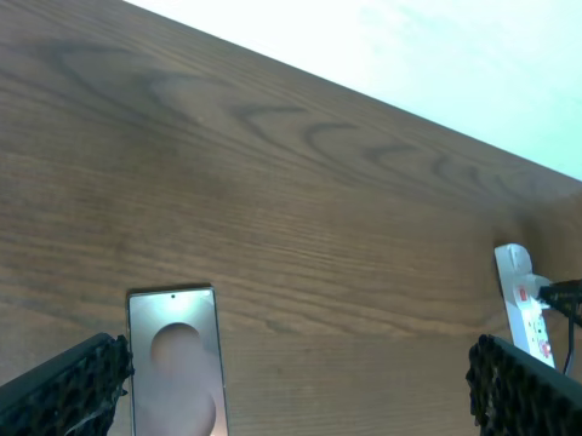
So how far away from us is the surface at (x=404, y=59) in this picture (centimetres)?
The surface at (x=404, y=59) sits about 53.2 centimetres away.
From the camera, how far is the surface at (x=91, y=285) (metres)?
Close to 0.335 metres.
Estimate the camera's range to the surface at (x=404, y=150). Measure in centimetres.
60.1 centimetres or so.
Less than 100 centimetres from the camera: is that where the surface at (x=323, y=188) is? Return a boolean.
True
